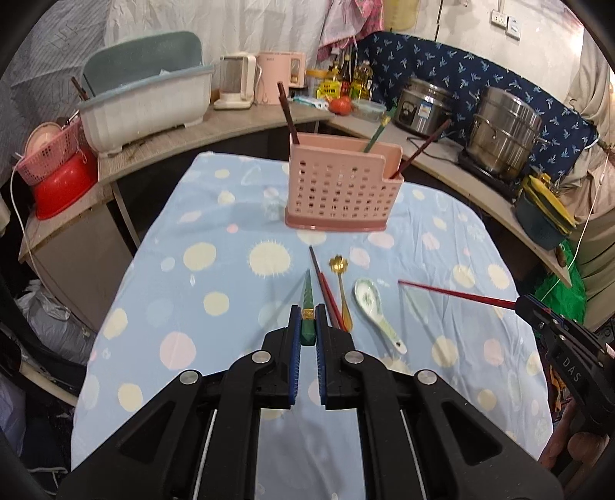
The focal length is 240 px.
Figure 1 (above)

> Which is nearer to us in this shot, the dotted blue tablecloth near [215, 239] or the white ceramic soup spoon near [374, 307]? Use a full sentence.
In this photo, of the dotted blue tablecloth near [215, 239] and the white ceramic soup spoon near [374, 307], the one closer to the camera is the white ceramic soup spoon.
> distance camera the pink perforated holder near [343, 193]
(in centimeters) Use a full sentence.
The distance from the camera to the pink perforated holder near [343, 193] is 35.8 centimeters.
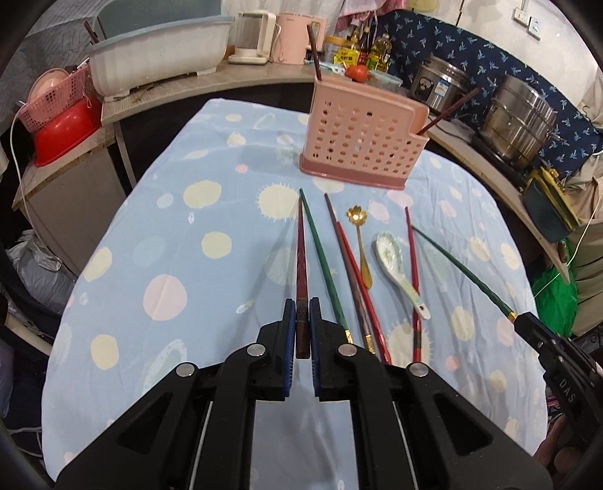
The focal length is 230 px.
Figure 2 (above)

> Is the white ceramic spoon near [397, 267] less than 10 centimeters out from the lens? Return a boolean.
False
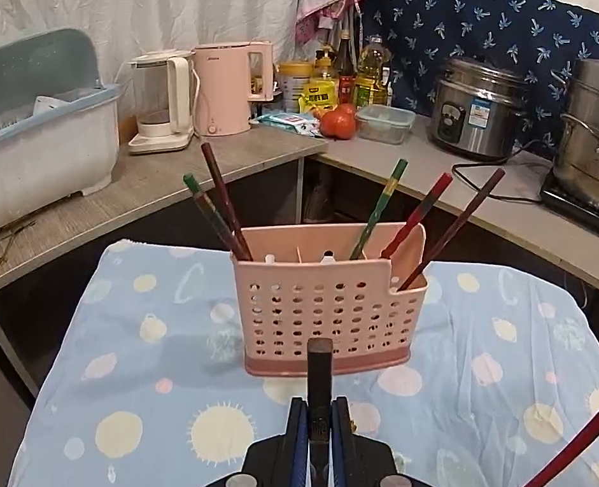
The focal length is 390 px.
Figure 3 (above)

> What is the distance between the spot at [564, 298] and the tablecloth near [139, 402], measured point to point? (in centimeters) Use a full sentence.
In the real scene, the spot at [564, 298] and the tablecloth near [139, 402] are separated by 60.1 centimeters, point to point.
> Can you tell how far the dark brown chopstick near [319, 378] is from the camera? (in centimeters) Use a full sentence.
The dark brown chopstick near [319, 378] is at a depth of 10.7 centimeters.
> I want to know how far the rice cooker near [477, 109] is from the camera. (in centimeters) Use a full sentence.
The camera sees the rice cooker near [477, 109] at a depth of 89.0 centimeters.
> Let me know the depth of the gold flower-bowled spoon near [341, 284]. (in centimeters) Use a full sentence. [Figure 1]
The camera sees the gold flower-bowled spoon near [341, 284] at a depth of 33.2 centimeters.
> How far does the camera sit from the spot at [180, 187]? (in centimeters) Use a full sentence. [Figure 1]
Measured from the camera, the spot at [180, 187] is 43.0 centimeters away.
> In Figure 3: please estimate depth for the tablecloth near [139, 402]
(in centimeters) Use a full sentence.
In camera coordinates, the tablecloth near [139, 402] has a depth of 36.0 centimeters.
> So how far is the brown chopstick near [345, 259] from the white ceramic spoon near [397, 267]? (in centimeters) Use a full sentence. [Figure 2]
The actual distance between the brown chopstick near [345, 259] and the white ceramic spoon near [397, 267] is close to 6.7 centimeters.
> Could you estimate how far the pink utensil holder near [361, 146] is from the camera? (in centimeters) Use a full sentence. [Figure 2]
The pink utensil holder near [361, 146] is at a depth of 30.8 centimeters.
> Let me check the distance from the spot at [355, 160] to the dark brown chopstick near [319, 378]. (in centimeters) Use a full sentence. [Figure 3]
A straight line from the spot at [355, 160] to the dark brown chopstick near [319, 378] would be 83.3 centimeters long.
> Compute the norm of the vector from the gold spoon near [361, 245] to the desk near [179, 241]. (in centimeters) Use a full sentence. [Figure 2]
In the real scene, the gold spoon near [361, 245] and the desk near [179, 241] are separated by 21.4 centimeters, point to point.
